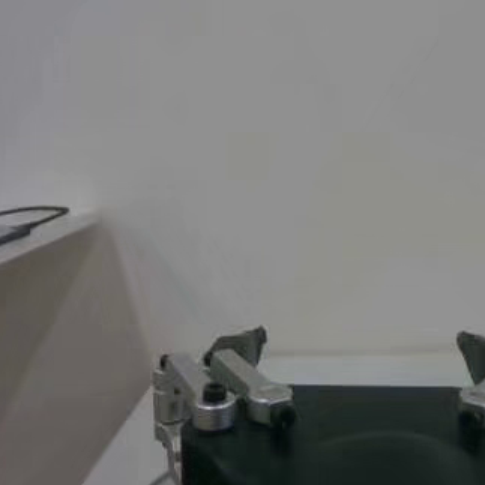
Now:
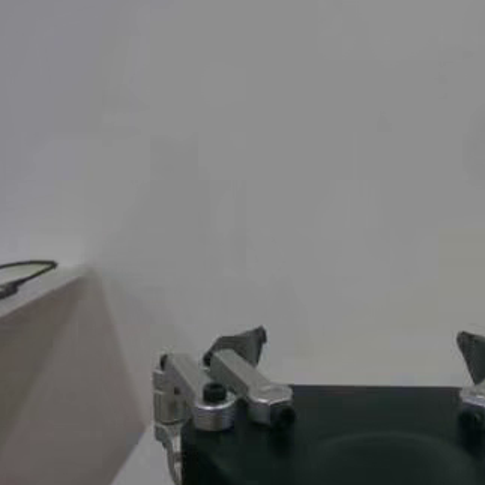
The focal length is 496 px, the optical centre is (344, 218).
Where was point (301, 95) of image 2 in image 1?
[317, 43]
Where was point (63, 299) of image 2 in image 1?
[75, 246]
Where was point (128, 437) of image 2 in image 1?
[138, 384]
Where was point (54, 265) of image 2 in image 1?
[66, 210]
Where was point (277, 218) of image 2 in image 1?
[290, 170]
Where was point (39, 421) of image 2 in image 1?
[53, 364]
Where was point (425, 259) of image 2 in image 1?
[439, 217]
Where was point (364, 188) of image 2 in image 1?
[379, 142]
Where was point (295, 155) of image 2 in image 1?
[310, 106]
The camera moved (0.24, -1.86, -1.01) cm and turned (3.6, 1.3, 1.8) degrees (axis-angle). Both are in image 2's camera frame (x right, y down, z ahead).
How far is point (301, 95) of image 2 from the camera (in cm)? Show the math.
Match in image 1: (317, 43)
Lens distortion: small
Corrected for the turn = (317, 43) rotated by (-3.6, -1.3, -1.8) degrees = (301, 78)
Shift in y = 78 - 95 = -17 px
Pixels from centre = 78 - 218 = -140 px
Depth = (focal length × move down - pixels from centre × move ahead) / shift = (496 × (-1.86) - (-140) × (-1.01)) / (-17) = (-922.56 - 141.4) / (-17) = -1063.96 / (-17) = 62.6 cm
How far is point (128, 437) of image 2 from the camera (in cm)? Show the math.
Match in image 1: (138, 384)
Lens distortion: small
Corrected for the turn = (138, 384) rotated by (-3.6, -1.3, -1.8) degrees = (126, 428)
Shift in y = 428 - 437 = -9 px, too small to triangulate
Depth ≈ 68.4 cm
